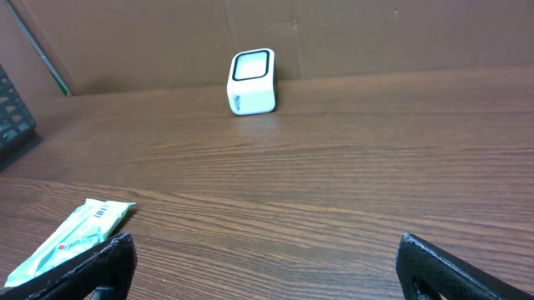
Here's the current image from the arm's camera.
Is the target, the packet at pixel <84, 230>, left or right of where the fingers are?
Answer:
My answer: left.
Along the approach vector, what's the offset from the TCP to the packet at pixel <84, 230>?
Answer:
Close to 18.2 cm.
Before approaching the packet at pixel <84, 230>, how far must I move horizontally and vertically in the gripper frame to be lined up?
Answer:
Move the gripper 22.0 cm to the left and 15.4 cm down.
